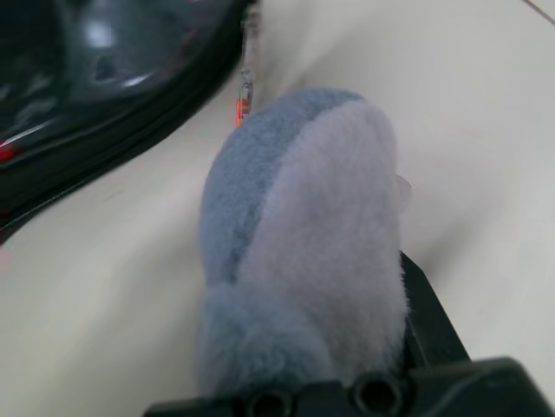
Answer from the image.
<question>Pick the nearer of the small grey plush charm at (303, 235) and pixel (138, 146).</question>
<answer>small grey plush charm at (303, 235)</answer>
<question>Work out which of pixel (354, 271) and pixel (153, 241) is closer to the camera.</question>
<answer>pixel (354, 271)</answer>
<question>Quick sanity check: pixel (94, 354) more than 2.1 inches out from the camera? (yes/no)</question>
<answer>Yes</answer>
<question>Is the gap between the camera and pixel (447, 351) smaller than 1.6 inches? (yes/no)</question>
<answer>No</answer>
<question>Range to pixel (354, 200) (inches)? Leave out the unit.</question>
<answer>2.6</answer>
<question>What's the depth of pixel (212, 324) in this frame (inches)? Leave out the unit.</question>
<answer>2.8</answer>
